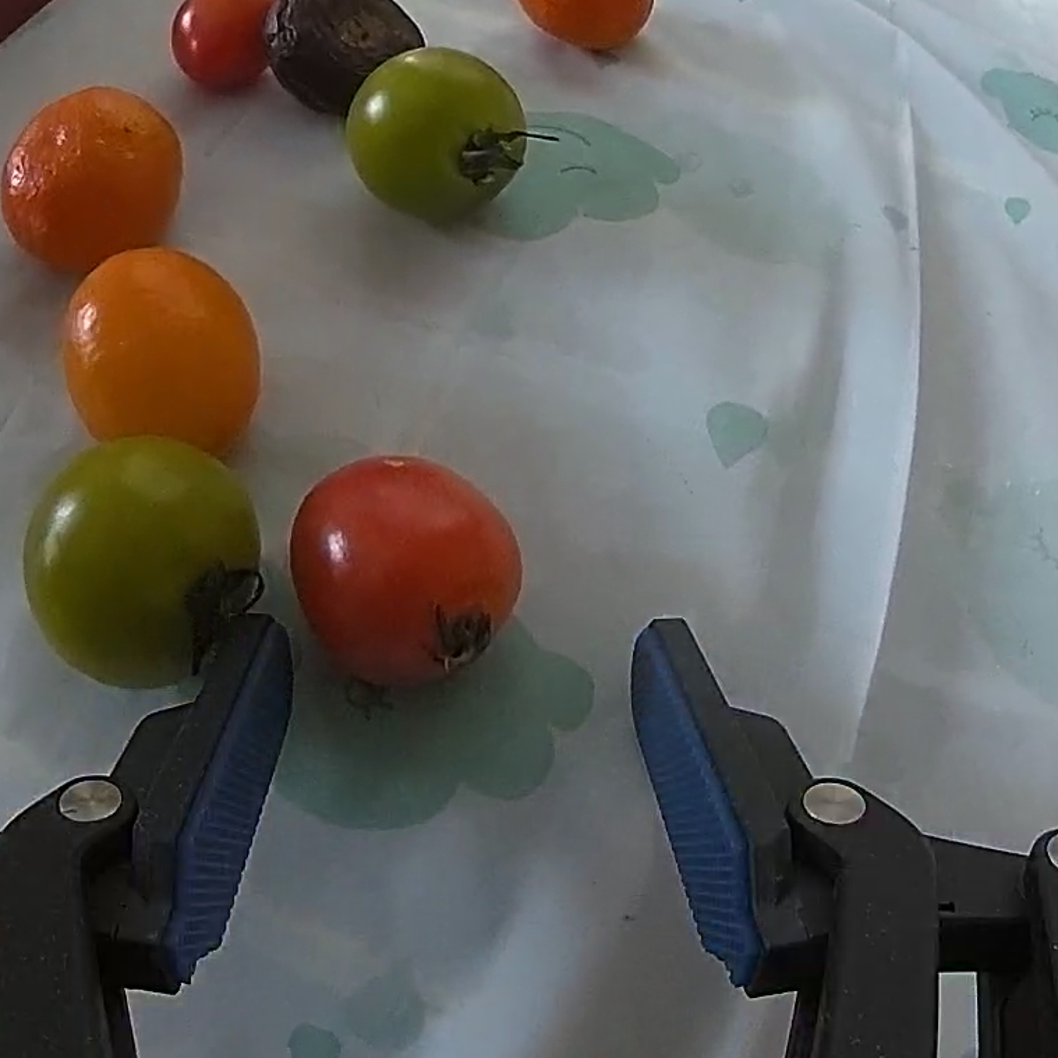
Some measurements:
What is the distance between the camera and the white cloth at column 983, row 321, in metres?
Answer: 0.17 m
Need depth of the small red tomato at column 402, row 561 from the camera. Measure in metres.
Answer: 0.11 m
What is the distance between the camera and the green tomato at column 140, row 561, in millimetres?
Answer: 107 mm
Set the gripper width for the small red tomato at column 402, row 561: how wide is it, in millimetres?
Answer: 31 mm
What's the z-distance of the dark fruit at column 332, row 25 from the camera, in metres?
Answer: 0.19 m
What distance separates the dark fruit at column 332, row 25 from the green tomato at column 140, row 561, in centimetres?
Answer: 14 cm
